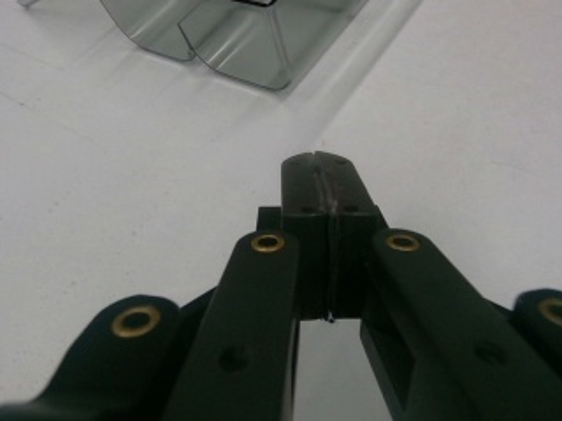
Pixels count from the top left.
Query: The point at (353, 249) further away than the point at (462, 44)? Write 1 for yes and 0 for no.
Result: 0
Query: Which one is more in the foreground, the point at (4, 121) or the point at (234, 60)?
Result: the point at (234, 60)
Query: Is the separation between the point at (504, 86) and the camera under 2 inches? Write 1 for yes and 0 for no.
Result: 0
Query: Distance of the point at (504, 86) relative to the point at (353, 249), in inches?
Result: 4.4 inches
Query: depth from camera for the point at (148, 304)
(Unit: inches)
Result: 2.6 inches
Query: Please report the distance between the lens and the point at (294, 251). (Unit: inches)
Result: 3.0 inches
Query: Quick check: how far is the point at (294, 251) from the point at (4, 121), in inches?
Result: 8.5 inches
